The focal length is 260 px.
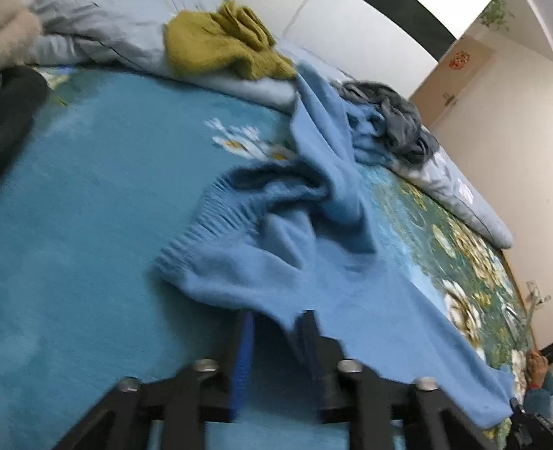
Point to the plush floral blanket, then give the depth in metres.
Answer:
[60,205], 0.154 metres

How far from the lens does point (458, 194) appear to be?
61.2cm

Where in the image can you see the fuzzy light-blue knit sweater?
(311, 255)

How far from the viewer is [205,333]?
15.7 centimetres

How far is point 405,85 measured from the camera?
1.576m

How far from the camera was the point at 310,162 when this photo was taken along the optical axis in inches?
9.61

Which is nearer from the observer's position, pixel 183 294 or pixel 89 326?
pixel 89 326

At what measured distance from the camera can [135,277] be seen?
0.158m

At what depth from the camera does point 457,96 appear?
2246mm

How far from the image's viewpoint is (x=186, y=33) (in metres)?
0.342

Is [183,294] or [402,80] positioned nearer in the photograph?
[183,294]

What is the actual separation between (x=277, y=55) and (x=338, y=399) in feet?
1.812

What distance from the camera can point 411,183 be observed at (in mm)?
570

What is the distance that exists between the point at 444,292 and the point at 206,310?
0.361 meters

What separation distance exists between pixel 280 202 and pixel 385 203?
0.869 feet

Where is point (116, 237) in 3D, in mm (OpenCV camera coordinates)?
(-121, 7, 167)

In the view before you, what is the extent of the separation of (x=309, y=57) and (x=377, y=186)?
87.1 cm

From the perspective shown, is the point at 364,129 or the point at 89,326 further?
the point at 364,129

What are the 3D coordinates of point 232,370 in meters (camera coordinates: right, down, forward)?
(-0.013, 0.044, 0.068)
